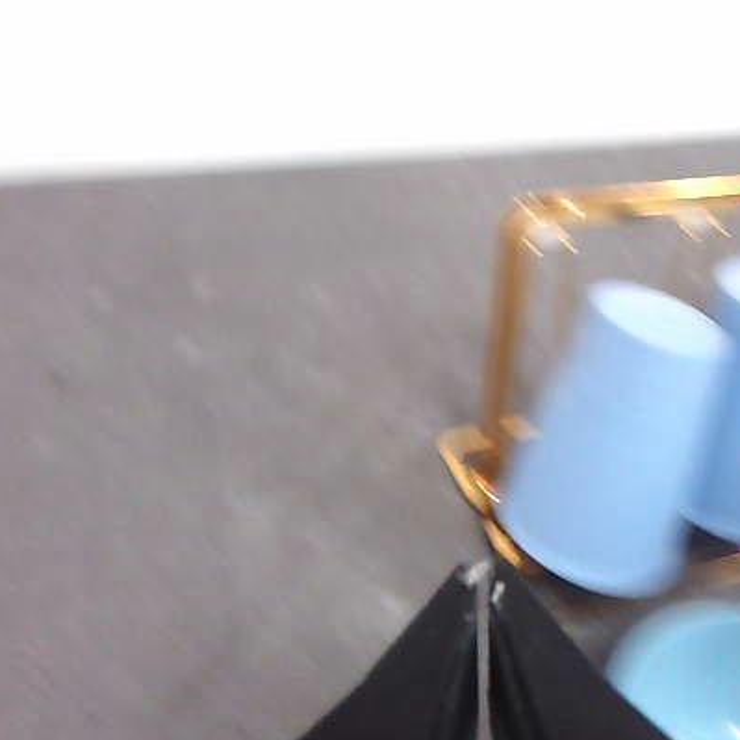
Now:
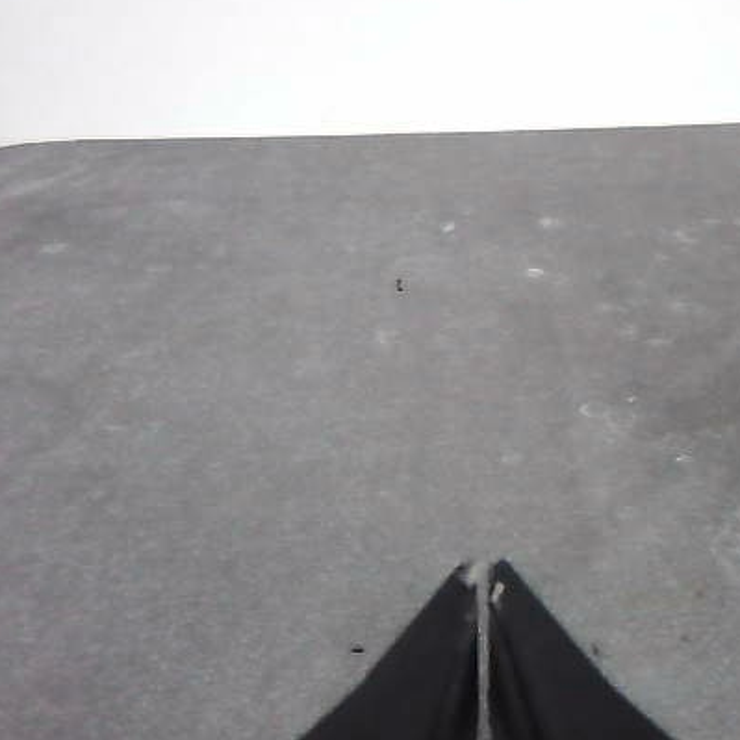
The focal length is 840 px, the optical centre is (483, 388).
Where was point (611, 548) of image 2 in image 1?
[255, 634]
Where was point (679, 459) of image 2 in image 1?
[311, 538]
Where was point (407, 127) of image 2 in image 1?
[49, 173]
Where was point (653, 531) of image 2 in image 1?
[289, 612]
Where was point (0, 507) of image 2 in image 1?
out of view
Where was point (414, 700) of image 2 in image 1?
on the gripper
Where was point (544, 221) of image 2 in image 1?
[197, 288]
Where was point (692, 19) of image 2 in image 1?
[323, 72]
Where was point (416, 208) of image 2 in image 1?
[67, 281]
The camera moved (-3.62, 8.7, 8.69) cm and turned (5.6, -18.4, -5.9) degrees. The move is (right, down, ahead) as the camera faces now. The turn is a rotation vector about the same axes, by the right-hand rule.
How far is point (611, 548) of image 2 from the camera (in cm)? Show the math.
Match in image 1: (255, 634)
Lens distortion: small
With the camera's turn undone = (255, 634) rotated by (-5.6, 18.4, 5.9) degrees = (499, 704)
Disparity in y = 704 - 548 = 156 px
Pixels from centre = 704 - 388 = 316 px
Depth = (focal length * move down - pixels from centre * move ahead) / disparity = (840 * 8.7 - 316 * 8.69) / 156 = (7308 - 2746.04) / 156 = 4561.96 / 156 = 29.2 cm
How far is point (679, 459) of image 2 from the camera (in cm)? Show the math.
Match in image 1: (311, 538)
Lens distortion: small
With the camera's turn undone = (311, 538) rotated by (-5.6, 18.4, 5.9) degrees = (564, 617)
Disparity in y = 617 - 459 = 158 px
Pixels from centre = 617 - 388 = 229 px
Depth = (focal length * move down - pixels from centre * move ahead) / disparity = (840 * 8.7 - 229 * 8.69) / 158 = (7308 - 1990.01) / 158 = 5317.99 / 158 = 33.7 cm
